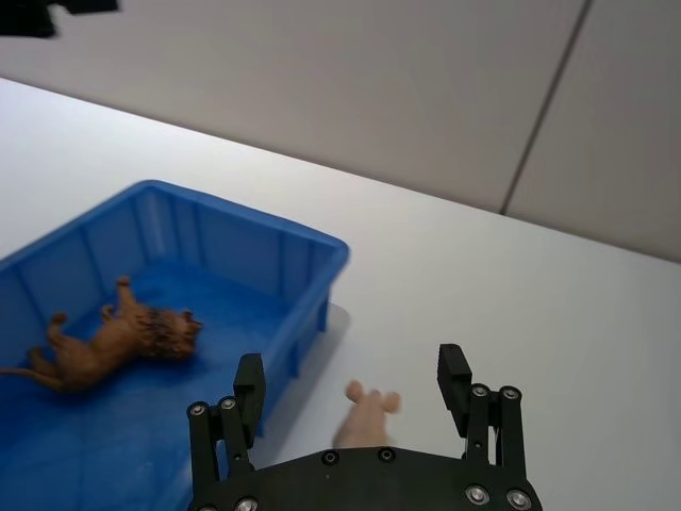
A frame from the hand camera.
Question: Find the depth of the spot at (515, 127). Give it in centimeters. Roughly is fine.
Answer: The spot at (515, 127) sits about 44 cm away.

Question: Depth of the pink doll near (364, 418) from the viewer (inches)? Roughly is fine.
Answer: The depth is 9 in.

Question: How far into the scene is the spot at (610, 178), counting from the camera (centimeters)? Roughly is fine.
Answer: The camera is 44 cm from the spot at (610, 178).

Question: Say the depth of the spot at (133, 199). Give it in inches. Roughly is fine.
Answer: Maybe 13 in.

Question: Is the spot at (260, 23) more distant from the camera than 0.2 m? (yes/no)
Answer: yes

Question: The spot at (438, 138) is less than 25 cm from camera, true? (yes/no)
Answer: no

